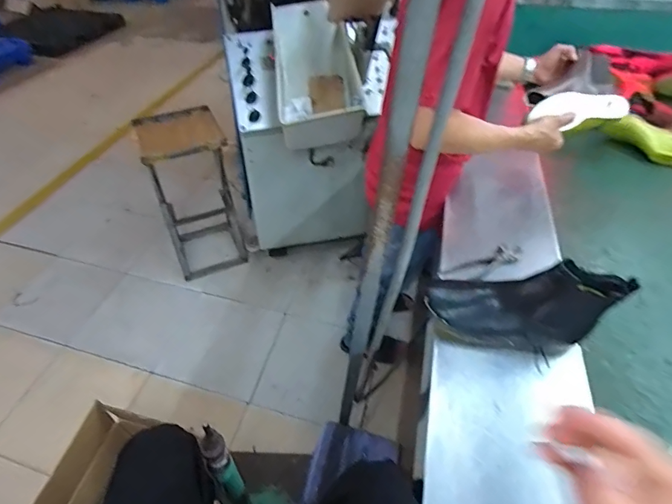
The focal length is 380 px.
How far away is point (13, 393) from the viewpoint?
1.274 metres

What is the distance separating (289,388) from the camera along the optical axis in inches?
58.38

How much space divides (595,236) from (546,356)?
0.386 metres

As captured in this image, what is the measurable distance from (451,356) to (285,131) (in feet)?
2.700

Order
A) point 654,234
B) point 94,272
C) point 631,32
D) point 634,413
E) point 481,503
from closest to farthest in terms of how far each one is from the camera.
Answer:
point 481,503 → point 634,413 → point 654,234 → point 631,32 → point 94,272

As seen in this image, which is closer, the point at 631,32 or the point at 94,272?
the point at 631,32

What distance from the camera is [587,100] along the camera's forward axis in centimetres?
83.8

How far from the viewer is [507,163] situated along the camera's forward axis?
113.7 centimetres

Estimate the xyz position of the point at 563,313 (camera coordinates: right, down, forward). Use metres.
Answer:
(0.343, 0.094, 0.613)

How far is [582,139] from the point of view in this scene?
1.262m

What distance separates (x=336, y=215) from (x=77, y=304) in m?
1.235

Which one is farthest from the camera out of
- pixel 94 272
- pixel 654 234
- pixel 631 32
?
pixel 94 272

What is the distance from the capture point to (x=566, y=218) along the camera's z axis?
37.50 inches

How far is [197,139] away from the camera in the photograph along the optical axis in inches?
57.93

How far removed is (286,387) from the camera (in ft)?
4.861

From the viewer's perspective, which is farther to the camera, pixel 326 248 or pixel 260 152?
pixel 326 248

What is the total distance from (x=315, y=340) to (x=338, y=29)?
3.794 feet

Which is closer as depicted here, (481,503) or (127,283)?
(481,503)

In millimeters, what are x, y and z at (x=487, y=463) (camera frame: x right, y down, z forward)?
(206, 293, 544)

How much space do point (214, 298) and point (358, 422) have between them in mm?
827

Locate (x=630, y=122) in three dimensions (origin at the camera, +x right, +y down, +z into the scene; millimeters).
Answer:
(786, -351, 1100)

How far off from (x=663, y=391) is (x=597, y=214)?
45.7 centimetres

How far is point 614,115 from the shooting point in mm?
851
